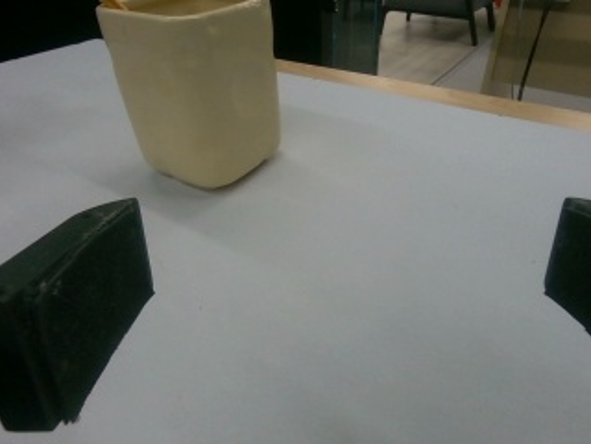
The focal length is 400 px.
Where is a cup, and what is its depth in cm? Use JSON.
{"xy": [196, 87], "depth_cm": 22.7}
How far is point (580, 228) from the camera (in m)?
0.079
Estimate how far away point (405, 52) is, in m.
2.896
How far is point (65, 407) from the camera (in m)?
0.062
